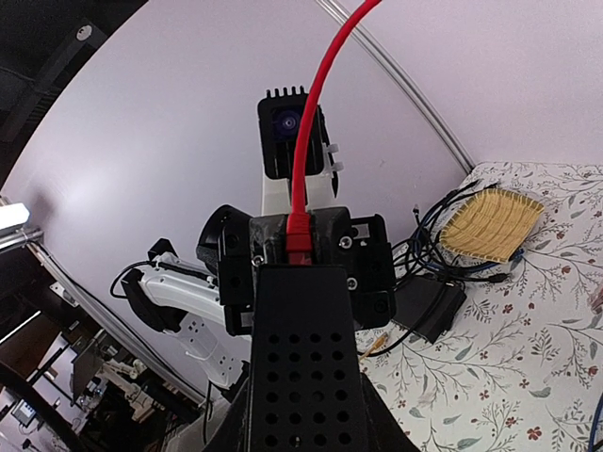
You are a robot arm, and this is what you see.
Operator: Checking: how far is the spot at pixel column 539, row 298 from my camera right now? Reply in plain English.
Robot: The spot at pixel column 539, row 298 lies at roughly 35.8 cm from the camera.
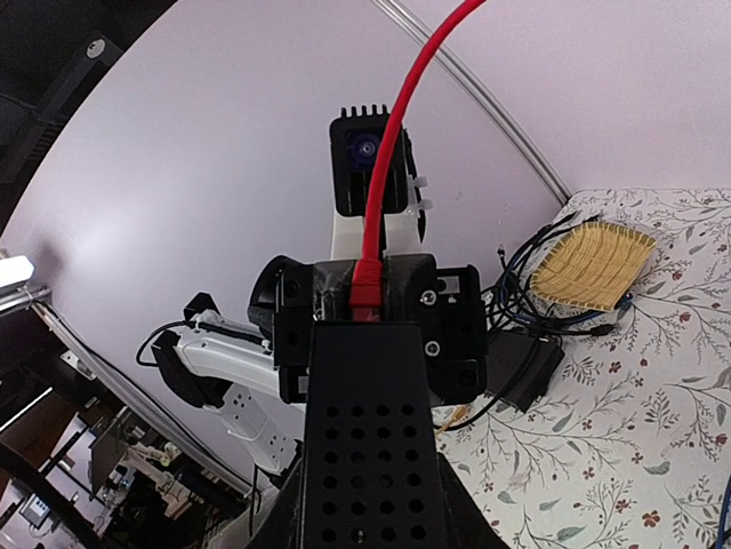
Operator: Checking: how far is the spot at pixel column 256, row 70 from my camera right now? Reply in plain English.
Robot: The spot at pixel column 256, row 70 lies at roughly 70.2 cm from the camera.
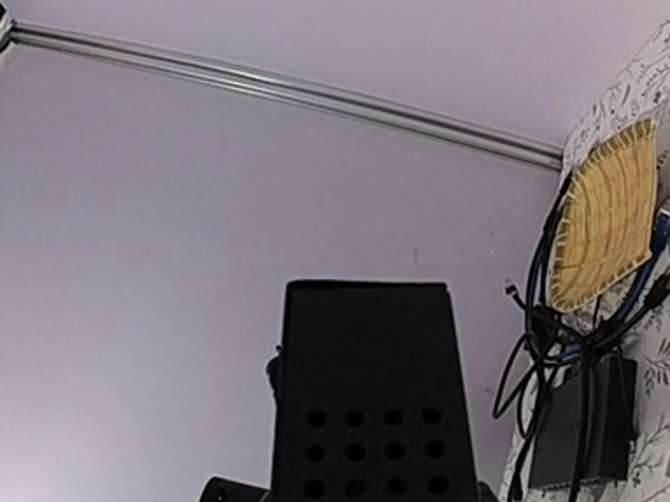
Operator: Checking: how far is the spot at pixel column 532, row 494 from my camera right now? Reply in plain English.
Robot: The spot at pixel column 532, row 494 lies at roughly 58.6 cm from the camera.
